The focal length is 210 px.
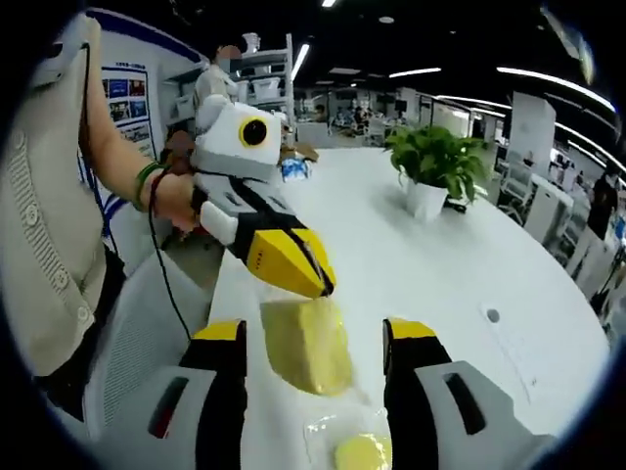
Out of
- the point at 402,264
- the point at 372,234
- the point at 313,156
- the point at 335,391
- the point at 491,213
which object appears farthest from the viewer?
the point at 313,156

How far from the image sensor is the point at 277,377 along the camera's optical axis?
0.883ft

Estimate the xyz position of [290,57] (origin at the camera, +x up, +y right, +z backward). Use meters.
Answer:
(1.850, -0.258, -1.605)

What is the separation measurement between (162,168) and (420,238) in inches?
25.38

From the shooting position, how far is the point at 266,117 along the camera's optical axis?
16.0cm

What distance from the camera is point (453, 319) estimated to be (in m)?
0.329

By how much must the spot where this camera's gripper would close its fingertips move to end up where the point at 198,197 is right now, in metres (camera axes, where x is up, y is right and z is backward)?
(0.083, -0.106, -0.020)

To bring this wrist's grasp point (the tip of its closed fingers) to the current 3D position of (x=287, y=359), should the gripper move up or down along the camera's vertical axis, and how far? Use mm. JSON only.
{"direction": "down", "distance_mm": 31}

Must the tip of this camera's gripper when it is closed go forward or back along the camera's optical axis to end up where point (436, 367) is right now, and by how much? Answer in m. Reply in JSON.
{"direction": "back", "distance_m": 0.076}

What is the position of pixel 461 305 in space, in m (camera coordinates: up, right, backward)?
(-0.166, 0.327, -0.353)

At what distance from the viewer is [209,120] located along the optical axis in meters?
0.148

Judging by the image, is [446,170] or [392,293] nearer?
[392,293]

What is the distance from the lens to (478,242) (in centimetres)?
53.3

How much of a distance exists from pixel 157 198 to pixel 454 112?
250.39 inches

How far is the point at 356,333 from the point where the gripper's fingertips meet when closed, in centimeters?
25.7

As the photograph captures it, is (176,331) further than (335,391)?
Yes

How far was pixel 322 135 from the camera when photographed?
8.662 feet

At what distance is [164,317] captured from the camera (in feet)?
0.879

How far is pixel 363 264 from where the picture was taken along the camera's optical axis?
49.2cm

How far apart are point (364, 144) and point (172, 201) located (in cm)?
551.4

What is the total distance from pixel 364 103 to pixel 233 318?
19.989 ft

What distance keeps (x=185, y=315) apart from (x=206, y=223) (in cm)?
30.4

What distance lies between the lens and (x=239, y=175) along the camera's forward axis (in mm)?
175

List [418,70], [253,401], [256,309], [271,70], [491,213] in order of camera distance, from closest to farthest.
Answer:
[253,401] → [256,309] → [491,213] → [271,70] → [418,70]

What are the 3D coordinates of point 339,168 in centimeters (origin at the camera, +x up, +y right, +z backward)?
(37.2, 15.2, -118.4)

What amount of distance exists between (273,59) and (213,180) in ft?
8.273

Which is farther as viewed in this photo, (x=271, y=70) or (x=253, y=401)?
(x=271, y=70)
